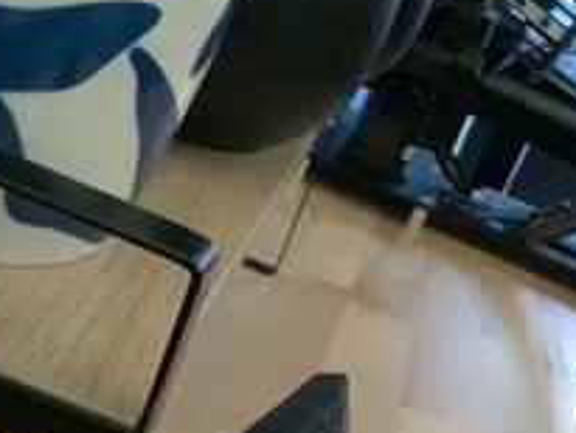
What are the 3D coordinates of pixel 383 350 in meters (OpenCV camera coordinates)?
(0.059, 0.082, 0.551)

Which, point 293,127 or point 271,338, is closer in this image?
point 293,127

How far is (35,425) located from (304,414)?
0.279ft

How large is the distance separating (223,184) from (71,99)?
107mm

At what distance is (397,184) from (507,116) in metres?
0.530

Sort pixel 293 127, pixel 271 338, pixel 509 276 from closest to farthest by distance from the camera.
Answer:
1. pixel 293 127
2. pixel 271 338
3. pixel 509 276

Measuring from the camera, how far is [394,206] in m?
0.775

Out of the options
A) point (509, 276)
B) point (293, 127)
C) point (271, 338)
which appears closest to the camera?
point (293, 127)

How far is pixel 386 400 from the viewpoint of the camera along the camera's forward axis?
0.494 metres

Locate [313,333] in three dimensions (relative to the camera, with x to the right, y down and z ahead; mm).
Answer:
(16, 69, 536)

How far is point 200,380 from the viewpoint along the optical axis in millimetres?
449

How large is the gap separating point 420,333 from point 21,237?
1.425ft

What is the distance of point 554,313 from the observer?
0.718m

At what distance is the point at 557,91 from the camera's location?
126.8cm

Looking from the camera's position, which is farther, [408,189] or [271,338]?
[408,189]

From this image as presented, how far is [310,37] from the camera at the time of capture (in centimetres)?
27.1

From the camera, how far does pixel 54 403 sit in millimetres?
160

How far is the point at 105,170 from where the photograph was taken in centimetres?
18.6

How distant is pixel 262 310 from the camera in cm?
54.0

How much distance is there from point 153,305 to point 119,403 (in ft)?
0.114

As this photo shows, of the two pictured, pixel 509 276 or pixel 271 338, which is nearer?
pixel 271 338

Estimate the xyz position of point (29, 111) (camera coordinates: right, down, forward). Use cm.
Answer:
(-4.6, -1.9, 17.0)

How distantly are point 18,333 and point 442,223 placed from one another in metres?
0.639
